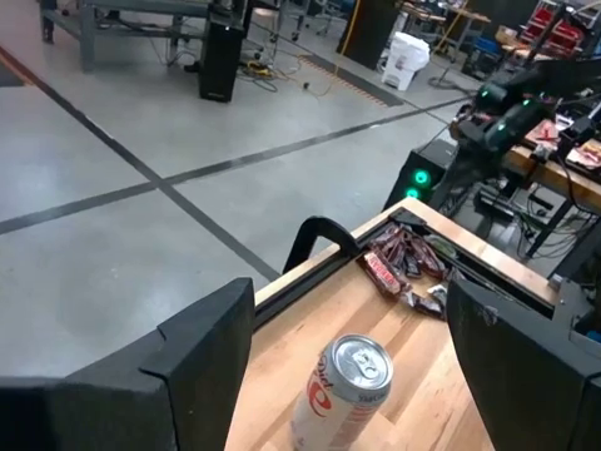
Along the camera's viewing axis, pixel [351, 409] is 0.32 m out.
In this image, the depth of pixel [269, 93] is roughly 3.83 m.
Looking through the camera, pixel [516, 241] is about 2.67 m away.
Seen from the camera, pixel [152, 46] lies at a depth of 3.87 m.
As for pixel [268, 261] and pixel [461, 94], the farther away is pixel [461, 94].
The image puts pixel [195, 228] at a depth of 1.99 m.
